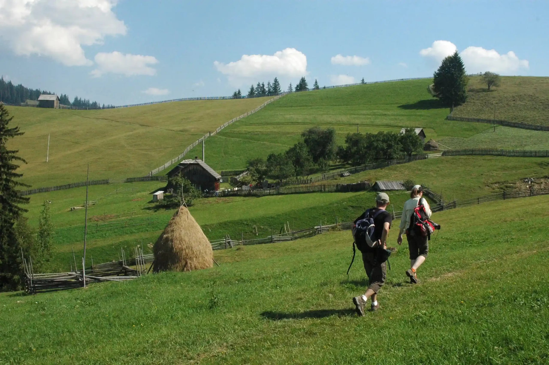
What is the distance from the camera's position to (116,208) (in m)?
56.2

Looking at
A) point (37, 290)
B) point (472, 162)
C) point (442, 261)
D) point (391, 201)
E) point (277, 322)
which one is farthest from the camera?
point (472, 162)

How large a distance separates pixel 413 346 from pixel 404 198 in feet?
135

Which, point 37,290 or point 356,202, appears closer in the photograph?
point 37,290

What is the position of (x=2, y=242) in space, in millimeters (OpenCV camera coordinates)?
(-19451, 4262, 32656)

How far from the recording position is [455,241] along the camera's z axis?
750 inches

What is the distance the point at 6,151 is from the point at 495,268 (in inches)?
1382

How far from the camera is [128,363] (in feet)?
24.8

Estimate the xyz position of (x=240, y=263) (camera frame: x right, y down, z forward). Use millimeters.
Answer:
(-1847, 4383, 24625)

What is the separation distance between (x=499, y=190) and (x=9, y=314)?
44983 millimetres

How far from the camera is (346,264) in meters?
16.2

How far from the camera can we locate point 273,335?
25.8 ft

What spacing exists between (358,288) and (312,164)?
58948mm

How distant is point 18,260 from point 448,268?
29.4m

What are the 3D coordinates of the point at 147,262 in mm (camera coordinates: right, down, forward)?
(-9173, 5771, 33031)

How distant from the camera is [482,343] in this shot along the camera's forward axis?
5.98 metres

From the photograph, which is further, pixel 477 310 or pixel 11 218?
pixel 11 218

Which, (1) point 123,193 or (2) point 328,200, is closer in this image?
(2) point 328,200

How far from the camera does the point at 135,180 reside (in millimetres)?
75312

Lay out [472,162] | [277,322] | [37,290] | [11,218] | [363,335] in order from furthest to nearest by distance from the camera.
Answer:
[472,162], [11,218], [37,290], [277,322], [363,335]

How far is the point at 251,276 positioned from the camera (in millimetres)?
15797

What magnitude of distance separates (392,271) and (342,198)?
35.8 m

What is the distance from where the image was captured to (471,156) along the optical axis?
2485 inches
